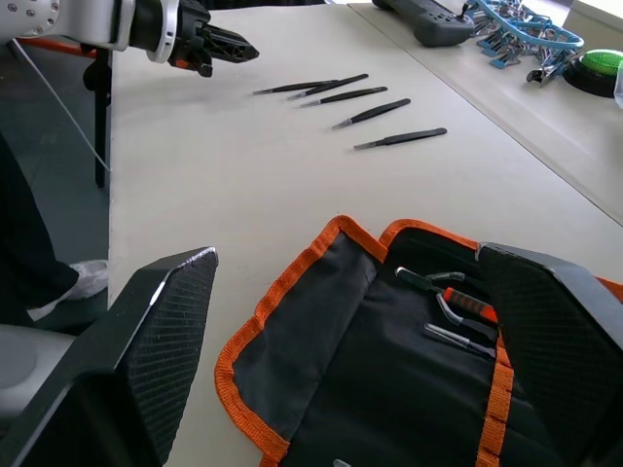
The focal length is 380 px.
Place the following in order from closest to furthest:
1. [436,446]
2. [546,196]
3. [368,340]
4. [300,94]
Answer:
1. [436,446]
2. [368,340]
3. [546,196]
4. [300,94]

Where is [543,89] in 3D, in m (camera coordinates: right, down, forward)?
(0.278, -0.167, 0.450)

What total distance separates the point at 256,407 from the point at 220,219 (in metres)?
0.139

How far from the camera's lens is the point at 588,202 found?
30.3 centimetres

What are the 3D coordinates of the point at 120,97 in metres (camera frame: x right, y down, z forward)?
(-0.202, -0.140, 0.401)

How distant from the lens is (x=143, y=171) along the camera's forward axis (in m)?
0.315

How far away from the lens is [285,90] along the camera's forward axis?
0.425 metres

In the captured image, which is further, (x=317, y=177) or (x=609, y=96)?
(x=609, y=96)

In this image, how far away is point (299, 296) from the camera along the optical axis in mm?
229

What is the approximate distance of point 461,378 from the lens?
203mm

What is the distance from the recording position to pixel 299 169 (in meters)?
0.327

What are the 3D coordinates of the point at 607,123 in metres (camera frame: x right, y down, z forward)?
(0.313, -0.113, 0.396)

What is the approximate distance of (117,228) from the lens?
26.8 centimetres

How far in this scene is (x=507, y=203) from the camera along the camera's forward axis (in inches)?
11.76

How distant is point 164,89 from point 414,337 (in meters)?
0.366

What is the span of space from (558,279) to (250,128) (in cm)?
33.4

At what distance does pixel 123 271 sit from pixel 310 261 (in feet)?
0.388

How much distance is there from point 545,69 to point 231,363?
1.621 ft

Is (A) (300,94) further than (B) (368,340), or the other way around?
(A) (300,94)

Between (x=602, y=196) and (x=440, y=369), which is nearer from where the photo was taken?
(x=440, y=369)

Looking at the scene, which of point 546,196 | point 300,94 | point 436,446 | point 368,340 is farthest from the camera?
point 300,94

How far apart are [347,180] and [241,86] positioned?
19.8cm

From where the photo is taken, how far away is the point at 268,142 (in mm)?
355
